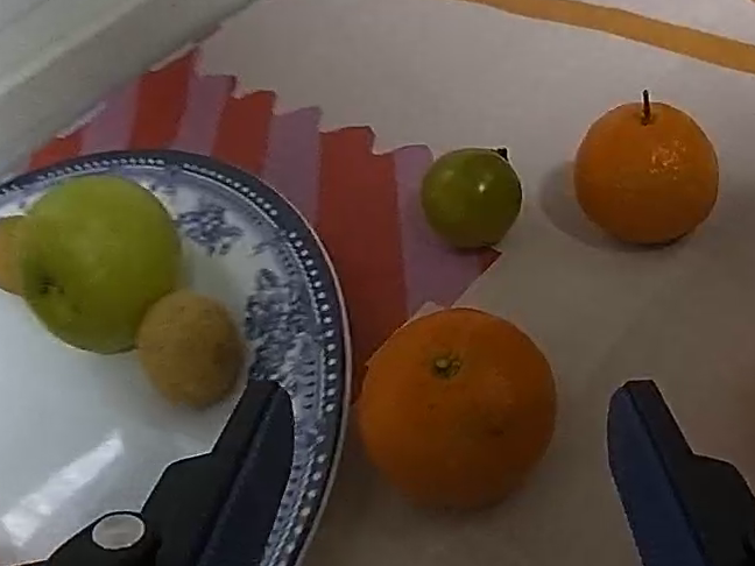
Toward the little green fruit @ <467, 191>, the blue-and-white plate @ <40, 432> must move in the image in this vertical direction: up.
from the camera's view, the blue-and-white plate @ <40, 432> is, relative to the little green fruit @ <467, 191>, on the left.
